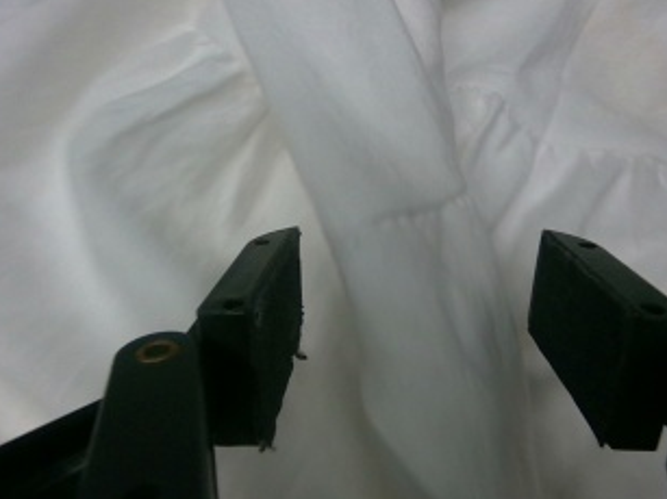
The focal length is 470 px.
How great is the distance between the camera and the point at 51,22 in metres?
0.20

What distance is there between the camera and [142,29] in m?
0.21

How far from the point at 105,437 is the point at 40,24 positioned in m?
0.20

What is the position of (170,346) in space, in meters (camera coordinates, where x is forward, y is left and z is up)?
(0.072, 0.024, -0.014)

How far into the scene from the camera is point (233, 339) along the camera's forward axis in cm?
7.2

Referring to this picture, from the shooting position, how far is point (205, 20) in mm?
207

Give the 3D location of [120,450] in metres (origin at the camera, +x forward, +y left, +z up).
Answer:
(0.054, 0.023, -0.022)

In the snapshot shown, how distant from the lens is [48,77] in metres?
0.19

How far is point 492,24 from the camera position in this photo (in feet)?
0.67

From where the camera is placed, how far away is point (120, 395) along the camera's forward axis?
62mm

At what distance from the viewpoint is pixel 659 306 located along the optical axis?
6.7 cm

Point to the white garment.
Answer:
(389, 202)

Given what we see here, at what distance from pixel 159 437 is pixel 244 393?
0.066 ft
